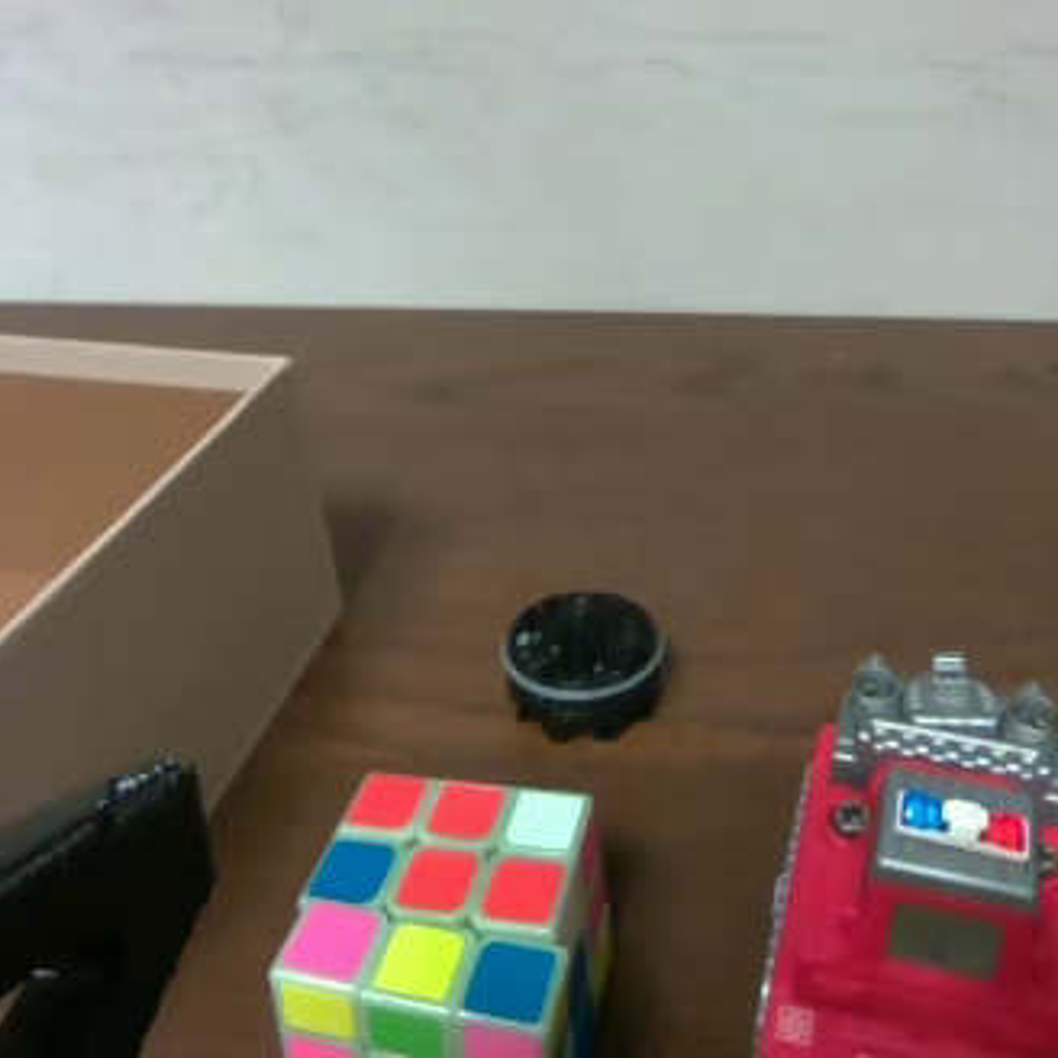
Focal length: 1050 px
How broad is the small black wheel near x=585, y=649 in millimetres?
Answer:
It's about 50 millimeters across.
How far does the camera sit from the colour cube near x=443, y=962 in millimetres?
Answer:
It's about 203 millimeters away.
